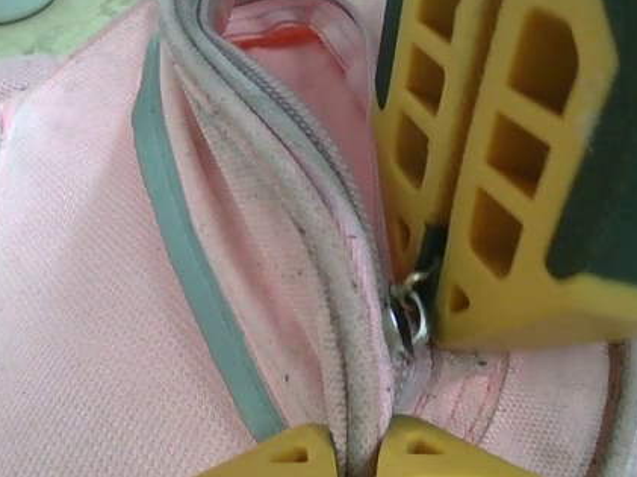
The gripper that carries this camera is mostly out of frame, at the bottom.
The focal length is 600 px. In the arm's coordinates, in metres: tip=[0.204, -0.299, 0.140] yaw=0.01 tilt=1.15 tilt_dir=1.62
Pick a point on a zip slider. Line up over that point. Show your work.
Zip slider: at (406, 315)
Spot straight below the gripper: (361, 456)
Gap right in the picture ≈ 0.008 m
Gap up in the picture ≈ 0.022 m
Picture right, in the arm's axes = (cos(yaw), sin(yaw)) = (cos(0.01), sin(0.01)) = (1.000, 0.010)
Picture up, in the arm's axes = (-sin(yaw), cos(yaw)) = (-0.010, 1.000)
Move = gap right * picture right + gap up * picture up = 0.008 * (1.000, 0.010) + 0.022 * (-0.010, 1.000) = (0.008, 0.022) m
New position = tip + move = (0.204, -0.299) + (0.008, 0.022) = (0.212, -0.277) m
Distance to move = sqrt(0.008^2 + 0.022^2) = 0.023 m
Lined up before moving (within 0.02 m)? 0.023 >= 0.02, so no
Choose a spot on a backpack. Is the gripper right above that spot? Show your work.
Backpack: at (174, 300)
Spot straight below the gripper: (361, 456)
Gap right in the picture ≈ -0.050 m
Gap up in the picture ≈ 0.048 m
Picture right, in the arm's axes = (cos(yaw), sin(yaw)) = (cos(0.01), sin(0.01)) = (1.000, 0.010)
Picture up, in the arm's axes = (-sin(yaw), cos(yaw)) = (-0.010, 1.000)
Move = gap right * picture right + gap up * picture up = -0.050 * (1.000, 0.010) + 0.048 * (-0.010, 1.000) = (-0.050, 0.048) m
New position = tip + move = (0.204, -0.299) + (-0.050, 0.048) = (0.154, -0.251) m
Distance to move = sqrt((-0.050)^2 + 0.048^2) = 0.069 m
Lined up (within 0.02 m)? 0.069 >= 0.02, so no
